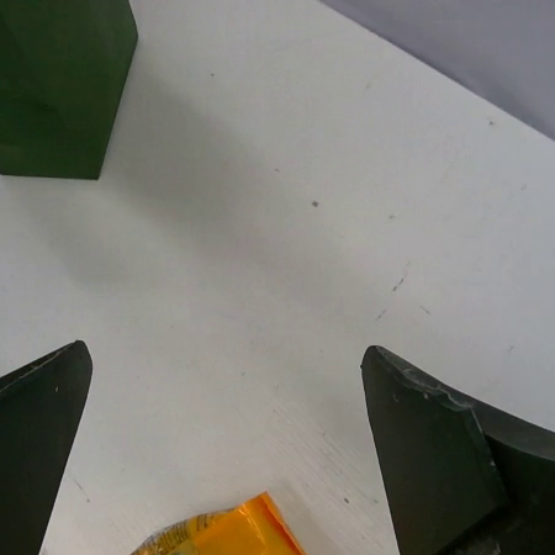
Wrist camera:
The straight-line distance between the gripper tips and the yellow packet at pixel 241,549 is 0.201 meters.
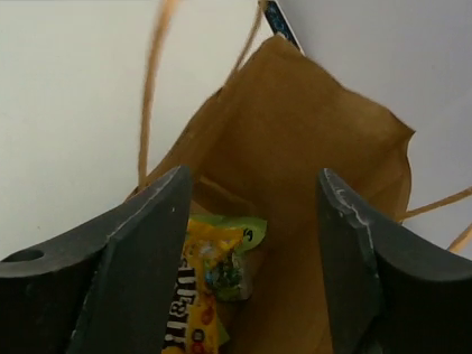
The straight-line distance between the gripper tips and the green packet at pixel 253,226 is 0.302 meters.
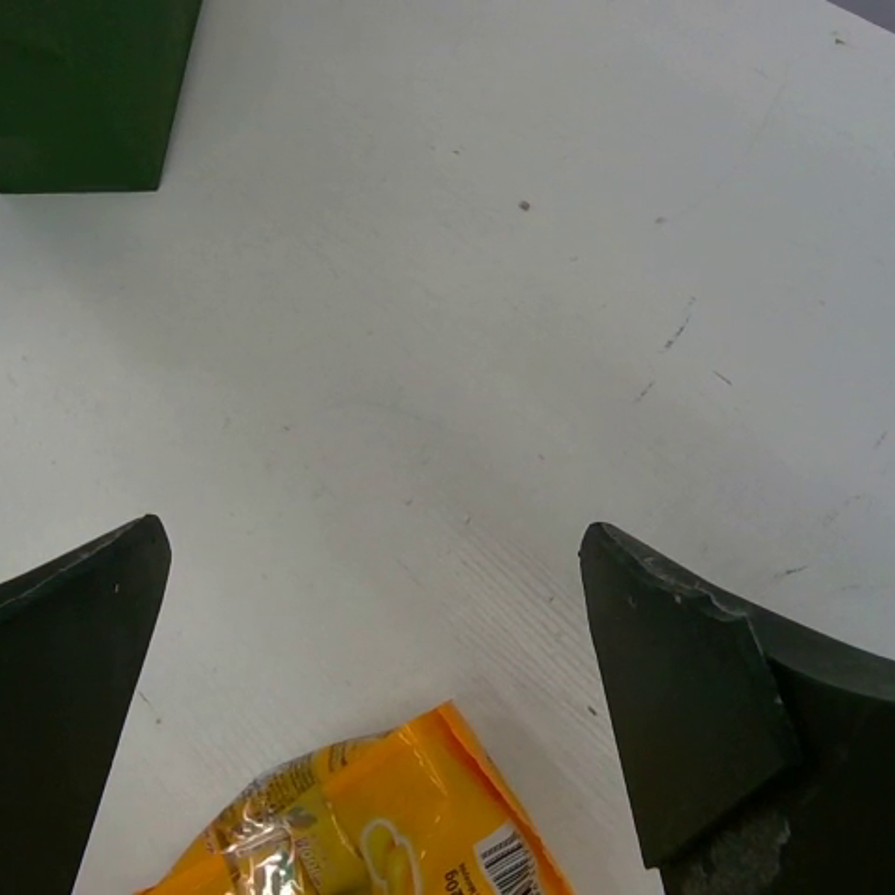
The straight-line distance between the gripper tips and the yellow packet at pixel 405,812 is 0.151 meters.
